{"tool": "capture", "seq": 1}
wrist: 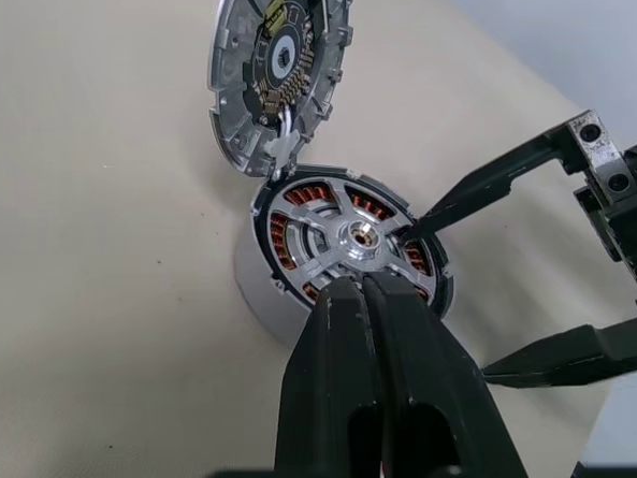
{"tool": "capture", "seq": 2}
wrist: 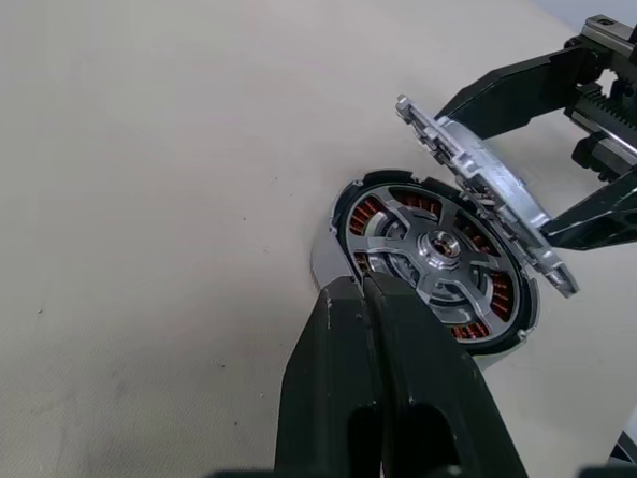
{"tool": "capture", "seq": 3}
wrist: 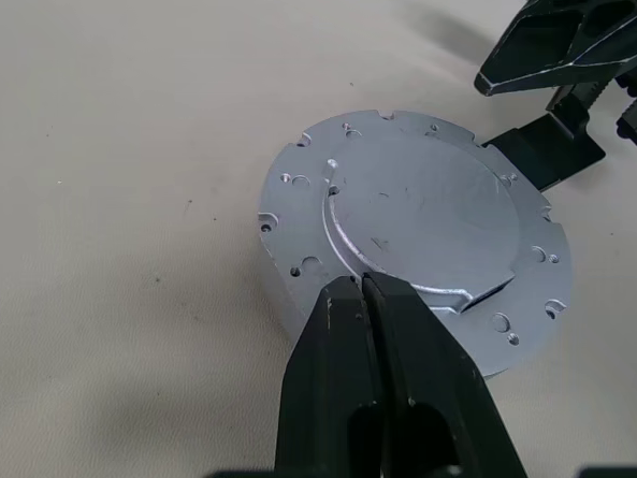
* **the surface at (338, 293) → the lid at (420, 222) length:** 0.05 meters.
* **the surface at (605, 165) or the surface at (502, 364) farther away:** The surface at (605, 165).
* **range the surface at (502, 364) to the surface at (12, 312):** 0.14 meters.
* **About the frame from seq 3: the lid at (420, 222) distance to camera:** 0.13 meters.
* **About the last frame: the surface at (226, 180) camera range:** 0.16 meters.
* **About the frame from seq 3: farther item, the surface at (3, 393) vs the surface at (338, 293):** The surface at (3, 393).
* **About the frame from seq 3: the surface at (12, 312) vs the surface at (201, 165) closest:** The surface at (12, 312).
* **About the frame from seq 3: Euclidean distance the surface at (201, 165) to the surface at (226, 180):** 0.01 meters.
